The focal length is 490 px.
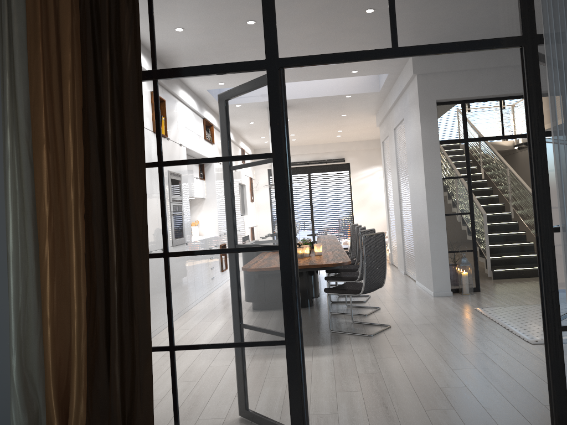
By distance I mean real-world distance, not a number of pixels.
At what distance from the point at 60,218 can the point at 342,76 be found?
589cm

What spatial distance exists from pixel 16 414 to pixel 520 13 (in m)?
3.34

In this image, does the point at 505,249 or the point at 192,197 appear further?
the point at 505,249

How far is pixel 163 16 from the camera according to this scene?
2.80 metres

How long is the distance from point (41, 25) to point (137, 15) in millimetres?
548

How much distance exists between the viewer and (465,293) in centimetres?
669

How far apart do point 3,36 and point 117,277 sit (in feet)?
4.58

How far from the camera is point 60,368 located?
2.45 meters

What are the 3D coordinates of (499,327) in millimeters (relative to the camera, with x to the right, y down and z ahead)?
(2160, 1276, 4903)

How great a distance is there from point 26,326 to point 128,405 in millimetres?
668

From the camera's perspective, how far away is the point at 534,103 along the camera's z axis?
262 cm

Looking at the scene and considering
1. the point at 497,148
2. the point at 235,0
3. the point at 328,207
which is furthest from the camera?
the point at 328,207

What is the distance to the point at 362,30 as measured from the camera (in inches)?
107

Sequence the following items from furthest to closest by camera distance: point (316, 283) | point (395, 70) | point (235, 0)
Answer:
point (395, 70)
point (316, 283)
point (235, 0)

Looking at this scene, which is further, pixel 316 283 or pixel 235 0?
pixel 316 283

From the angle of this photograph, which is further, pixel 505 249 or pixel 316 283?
pixel 505 249

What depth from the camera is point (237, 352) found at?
2721 millimetres

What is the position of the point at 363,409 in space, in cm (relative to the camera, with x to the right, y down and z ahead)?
(51, 134, 314)

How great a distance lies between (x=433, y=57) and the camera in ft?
22.1

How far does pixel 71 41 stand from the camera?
2.52m

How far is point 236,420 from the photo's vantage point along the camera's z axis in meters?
2.71

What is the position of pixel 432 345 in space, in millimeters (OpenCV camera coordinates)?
(1345, 1321, 4440)

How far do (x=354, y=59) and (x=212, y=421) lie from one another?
2.15 m
